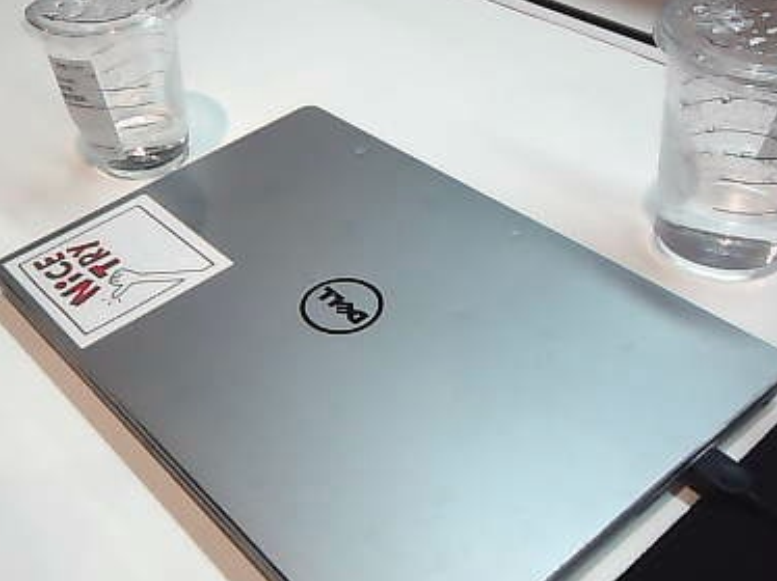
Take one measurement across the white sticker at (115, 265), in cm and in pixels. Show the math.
True span ~ 9.2 cm
Opposite edges: (41, 307), (188, 226)
Apparent span = sqrt((188 - 41)**2 + (307 - 226)**2) = 168 px
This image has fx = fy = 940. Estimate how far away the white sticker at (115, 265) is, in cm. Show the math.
Distance = focal length * true span / apparent span = 940 * 9.2 / 168 = 51.5 cm
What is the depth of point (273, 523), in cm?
37.3
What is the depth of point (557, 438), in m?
0.389
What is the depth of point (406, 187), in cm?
52.6
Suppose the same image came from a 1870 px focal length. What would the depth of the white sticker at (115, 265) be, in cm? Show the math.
Distance = focal length * true span / apparent span = 1870 * 9.2 / 168 = 102.4 cm
